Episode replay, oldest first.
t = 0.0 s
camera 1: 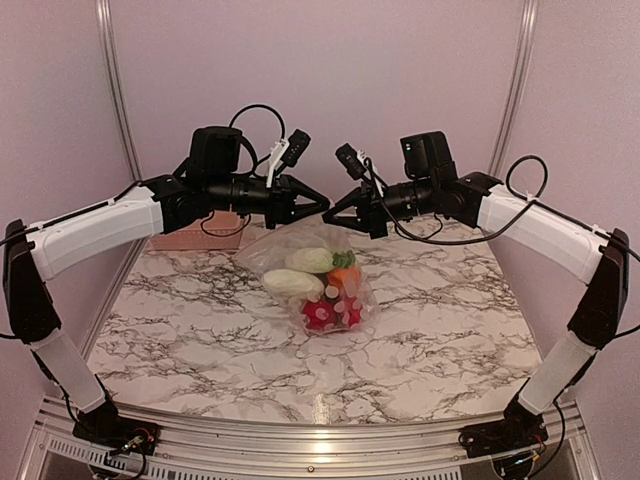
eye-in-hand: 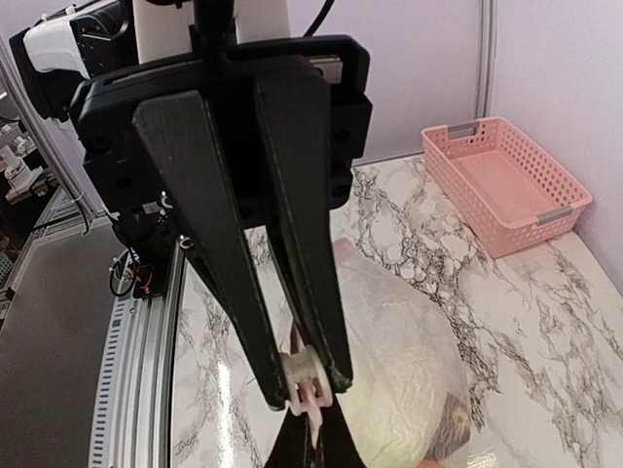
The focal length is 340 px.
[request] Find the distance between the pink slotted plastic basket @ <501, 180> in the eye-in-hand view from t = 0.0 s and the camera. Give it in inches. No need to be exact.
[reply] Depth: 23 inches.
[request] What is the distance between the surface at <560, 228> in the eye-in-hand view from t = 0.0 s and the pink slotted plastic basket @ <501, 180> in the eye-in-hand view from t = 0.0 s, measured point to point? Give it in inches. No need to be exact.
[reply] They're about 7 inches apart.
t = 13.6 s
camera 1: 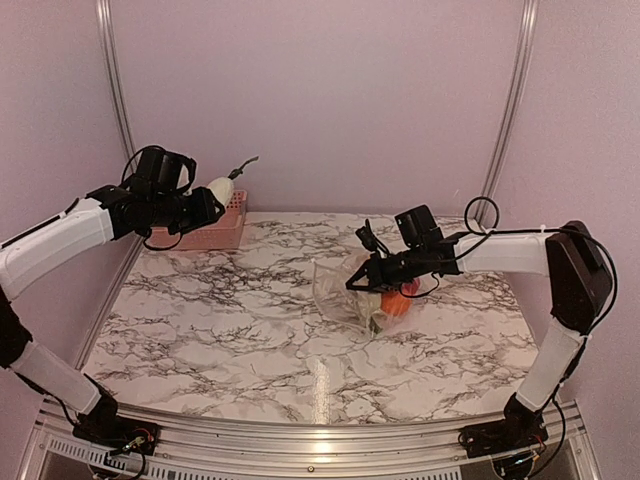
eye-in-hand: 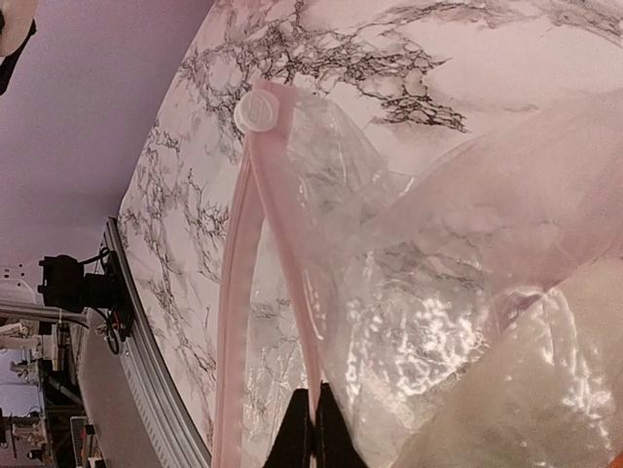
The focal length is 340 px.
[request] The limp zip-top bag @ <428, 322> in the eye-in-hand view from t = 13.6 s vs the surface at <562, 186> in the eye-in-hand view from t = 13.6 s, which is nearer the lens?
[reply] That would be the surface at <562, 186> in the eye-in-hand view from t = 13.6 s.
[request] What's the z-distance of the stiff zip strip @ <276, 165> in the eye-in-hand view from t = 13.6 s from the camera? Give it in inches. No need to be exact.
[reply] Estimated at 11 inches.
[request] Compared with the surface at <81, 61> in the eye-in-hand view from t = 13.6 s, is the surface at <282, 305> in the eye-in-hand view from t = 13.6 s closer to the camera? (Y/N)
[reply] Y
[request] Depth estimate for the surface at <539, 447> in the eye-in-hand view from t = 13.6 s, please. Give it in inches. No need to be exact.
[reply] 5 inches.
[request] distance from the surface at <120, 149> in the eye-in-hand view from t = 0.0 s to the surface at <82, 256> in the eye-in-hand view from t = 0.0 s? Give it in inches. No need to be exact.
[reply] Around 29 inches.
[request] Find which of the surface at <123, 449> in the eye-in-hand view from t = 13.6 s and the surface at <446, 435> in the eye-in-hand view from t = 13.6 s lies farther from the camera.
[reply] My answer is the surface at <123, 449> in the eye-in-hand view from t = 13.6 s.
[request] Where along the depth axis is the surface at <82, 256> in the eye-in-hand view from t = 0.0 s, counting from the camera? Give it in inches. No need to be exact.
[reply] About 26 inches from the camera.
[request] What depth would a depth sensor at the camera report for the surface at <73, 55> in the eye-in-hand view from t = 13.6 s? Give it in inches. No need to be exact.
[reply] 18 inches, roughly.
